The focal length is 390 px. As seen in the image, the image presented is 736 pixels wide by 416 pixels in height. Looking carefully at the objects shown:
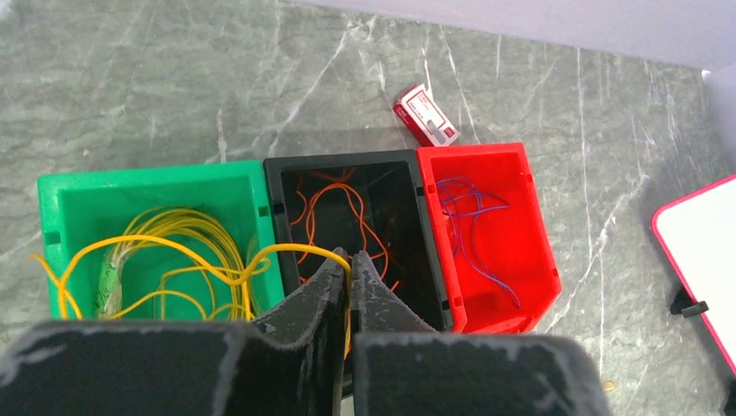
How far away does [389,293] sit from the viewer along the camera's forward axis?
0.098 metres

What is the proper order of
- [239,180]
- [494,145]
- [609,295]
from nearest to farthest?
[239,180] → [494,145] → [609,295]

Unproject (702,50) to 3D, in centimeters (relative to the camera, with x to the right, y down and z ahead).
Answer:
(54.5, -25.8, 63.2)

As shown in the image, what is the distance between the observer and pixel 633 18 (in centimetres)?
51.4

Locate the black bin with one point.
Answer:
[401, 173]

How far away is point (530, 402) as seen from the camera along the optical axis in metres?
0.030

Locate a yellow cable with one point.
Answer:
[195, 256]

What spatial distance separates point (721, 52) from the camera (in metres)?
0.656

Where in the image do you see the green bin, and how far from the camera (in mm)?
[67,202], 212 mm

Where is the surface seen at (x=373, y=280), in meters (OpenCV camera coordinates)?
(0.001, 0.020, 0.108)

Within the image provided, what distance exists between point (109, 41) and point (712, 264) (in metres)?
0.715

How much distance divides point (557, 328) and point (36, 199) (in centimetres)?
49.8

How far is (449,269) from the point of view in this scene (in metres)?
0.297

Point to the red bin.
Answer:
[527, 263]

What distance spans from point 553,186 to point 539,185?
23 millimetres

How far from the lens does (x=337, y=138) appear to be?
374 mm

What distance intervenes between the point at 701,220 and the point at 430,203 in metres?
0.435

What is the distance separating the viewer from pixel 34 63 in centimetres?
28.6

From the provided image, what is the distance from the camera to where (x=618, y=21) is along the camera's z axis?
0.515 m

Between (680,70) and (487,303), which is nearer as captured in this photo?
(487,303)

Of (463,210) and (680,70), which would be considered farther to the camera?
(680,70)
